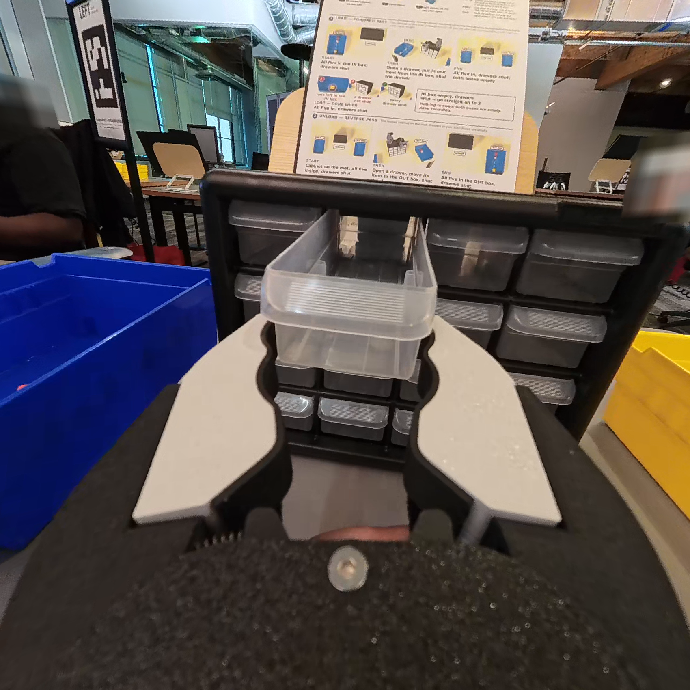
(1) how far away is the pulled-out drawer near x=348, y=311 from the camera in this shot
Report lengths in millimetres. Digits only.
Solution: 99
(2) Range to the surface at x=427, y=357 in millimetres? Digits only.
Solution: 101
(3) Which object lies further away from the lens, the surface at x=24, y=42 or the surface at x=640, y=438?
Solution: surface at x=24, y=42
